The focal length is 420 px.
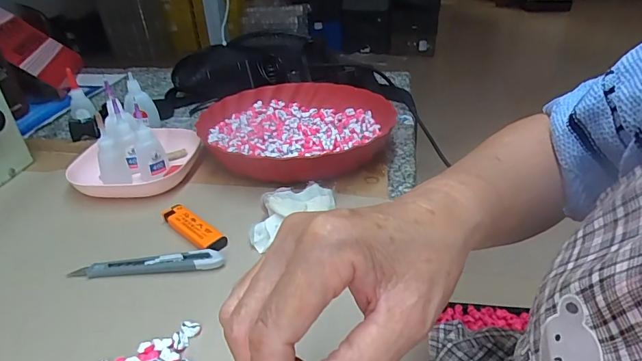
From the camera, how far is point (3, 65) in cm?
66.2

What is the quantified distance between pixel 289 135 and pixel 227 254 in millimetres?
241

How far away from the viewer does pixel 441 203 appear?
0.668 ft

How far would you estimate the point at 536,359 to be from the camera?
21.2cm

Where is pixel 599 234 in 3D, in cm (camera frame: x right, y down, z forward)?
(14.4, 2.8, 21.5)

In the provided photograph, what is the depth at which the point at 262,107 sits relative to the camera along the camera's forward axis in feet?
2.030

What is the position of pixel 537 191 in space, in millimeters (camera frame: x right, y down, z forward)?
(150, 7, 288)

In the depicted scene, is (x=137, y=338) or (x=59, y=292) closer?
(x=137, y=338)

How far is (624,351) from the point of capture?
167 millimetres

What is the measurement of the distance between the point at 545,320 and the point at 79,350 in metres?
0.313

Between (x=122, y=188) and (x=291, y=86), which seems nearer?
(x=122, y=188)

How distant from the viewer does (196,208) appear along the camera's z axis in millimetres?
443

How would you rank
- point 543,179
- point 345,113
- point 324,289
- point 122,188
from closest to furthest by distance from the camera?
point 324,289 → point 543,179 → point 122,188 → point 345,113

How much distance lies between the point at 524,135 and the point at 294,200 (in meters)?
0.204

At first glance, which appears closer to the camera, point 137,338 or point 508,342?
point 137,338

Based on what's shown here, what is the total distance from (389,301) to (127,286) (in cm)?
27.3

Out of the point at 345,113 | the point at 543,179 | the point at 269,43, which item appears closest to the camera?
the point at 543,179

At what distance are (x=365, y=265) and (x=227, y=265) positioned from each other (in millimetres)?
236

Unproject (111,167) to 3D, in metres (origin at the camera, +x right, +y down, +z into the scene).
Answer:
(-0.236, -0.015, 0.469)

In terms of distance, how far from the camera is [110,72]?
91.2 centimetres

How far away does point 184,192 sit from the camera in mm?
469

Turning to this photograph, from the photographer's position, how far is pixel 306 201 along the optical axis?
0.400 m
